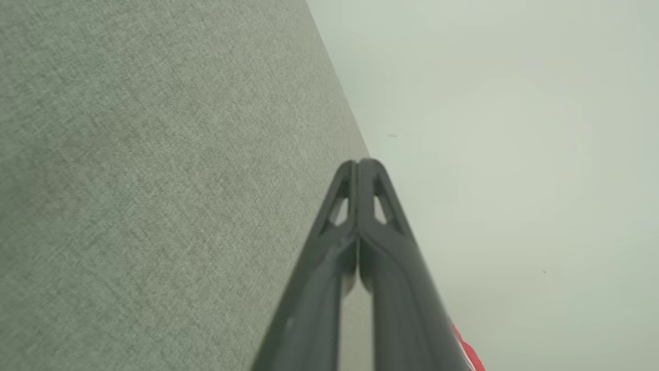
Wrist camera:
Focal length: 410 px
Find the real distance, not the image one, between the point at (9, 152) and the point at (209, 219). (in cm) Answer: That's roughly 10.2 centimeters.
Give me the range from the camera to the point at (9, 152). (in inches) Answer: About 5.5 inches from the camera.
